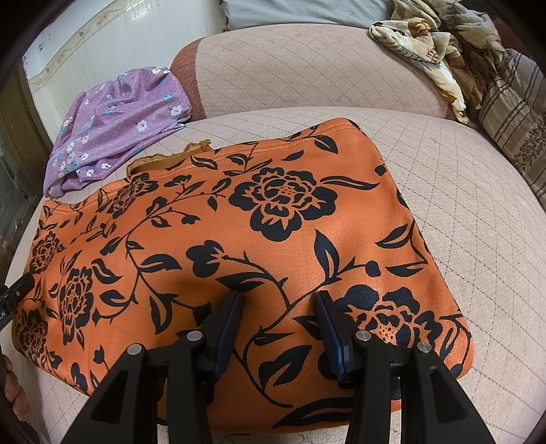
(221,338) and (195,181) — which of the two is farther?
(195,181)

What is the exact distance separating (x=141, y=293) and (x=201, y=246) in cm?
5.3

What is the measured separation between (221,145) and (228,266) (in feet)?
0.718

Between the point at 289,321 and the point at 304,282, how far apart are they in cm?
2.4

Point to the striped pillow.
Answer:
(512, 130)

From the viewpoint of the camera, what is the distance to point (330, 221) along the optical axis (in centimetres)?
13.9

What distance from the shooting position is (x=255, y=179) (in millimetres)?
172

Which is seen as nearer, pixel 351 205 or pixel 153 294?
pixel 153 294

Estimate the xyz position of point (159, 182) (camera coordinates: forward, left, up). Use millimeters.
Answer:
(194, 125, 61)

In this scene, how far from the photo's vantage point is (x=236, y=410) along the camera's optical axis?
0.076 m

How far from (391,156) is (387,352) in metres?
0.249

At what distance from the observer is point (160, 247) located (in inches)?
5.13

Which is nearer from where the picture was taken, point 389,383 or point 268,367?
point 389,383

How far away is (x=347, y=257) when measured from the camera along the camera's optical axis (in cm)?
12.5

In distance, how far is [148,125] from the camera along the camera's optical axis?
1.067 feet

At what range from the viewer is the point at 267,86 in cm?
35.9

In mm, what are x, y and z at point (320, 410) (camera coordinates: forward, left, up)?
(74, -21, -81)

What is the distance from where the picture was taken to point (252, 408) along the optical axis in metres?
0.077
